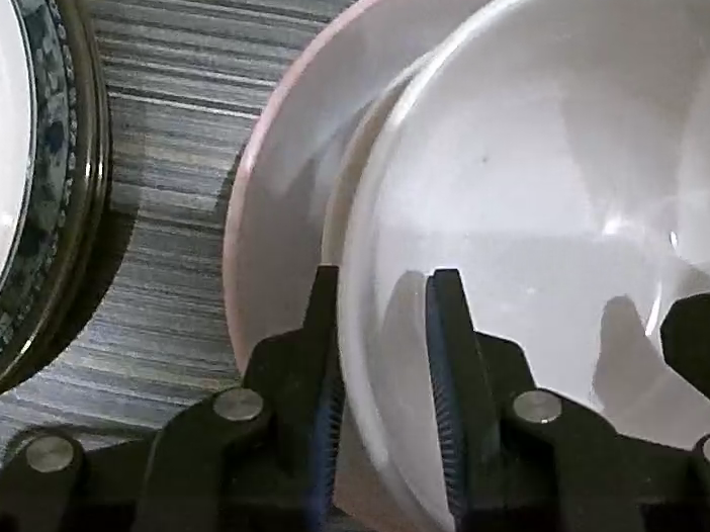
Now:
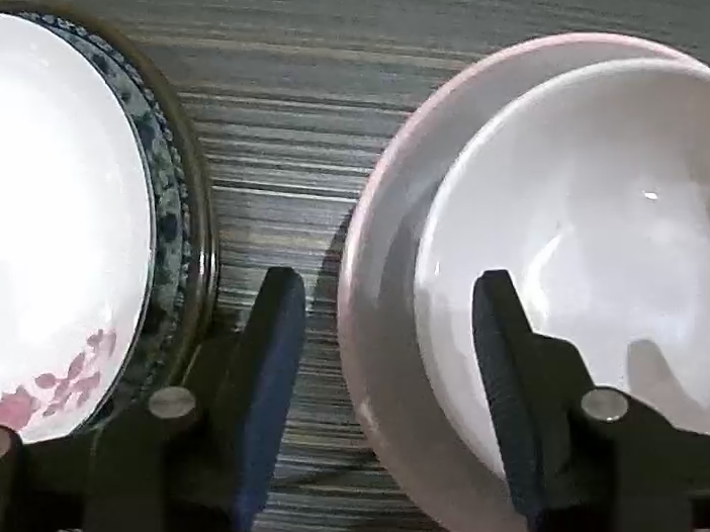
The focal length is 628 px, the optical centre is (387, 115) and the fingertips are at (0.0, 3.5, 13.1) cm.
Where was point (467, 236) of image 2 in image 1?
[413, 173]
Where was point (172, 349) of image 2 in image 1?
[50, 274]
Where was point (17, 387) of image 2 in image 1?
out of view
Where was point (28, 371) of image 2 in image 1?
out of view
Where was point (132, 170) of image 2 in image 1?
[19, 70]
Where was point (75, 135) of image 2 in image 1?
out of view
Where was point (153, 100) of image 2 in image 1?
out of view
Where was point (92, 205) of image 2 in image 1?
out of view
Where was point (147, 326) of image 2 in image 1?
[23, 246]
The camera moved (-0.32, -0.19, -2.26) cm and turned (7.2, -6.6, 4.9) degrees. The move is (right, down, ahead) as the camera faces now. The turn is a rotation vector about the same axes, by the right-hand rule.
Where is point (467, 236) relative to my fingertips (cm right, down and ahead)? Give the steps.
Same point in image 1: (413, 173)
Lens distortion: too large to triangulate
Estimated depth ≈ 14.4 cm
Right of the camera = (x − centre x) × depth ÷ focal length = (467 − 387) × 14.4 ÷ 628 = 1.8 cm
Down from the camera = (y − centre y) × depth ÷ focal length = (236 − 115) × 14.4 ÷ 628 = 2.8 cm
Offset = (right, down, depth) − fingertips = (1.8, 2.8, 14.4) − (0.0, 3.5, 13.1) = (1.8, -0.7, 1.3) cm
Between the fingers? maybe
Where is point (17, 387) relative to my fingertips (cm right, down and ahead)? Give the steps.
Same point in image 1: out of view, so can't triangulate
Estimated depth ≈ 16.9 cm
Right of the camera ≈ -12.4 cm
Down from the camera ≈ 9.1 cm
Offset = (right, down, depth) − fingertips = (-12.4, 9.1, 16.9) − (0.0, 3.5, 13.1) = (-12.4, 5.6, 3.8) cm
Between the fingers? no
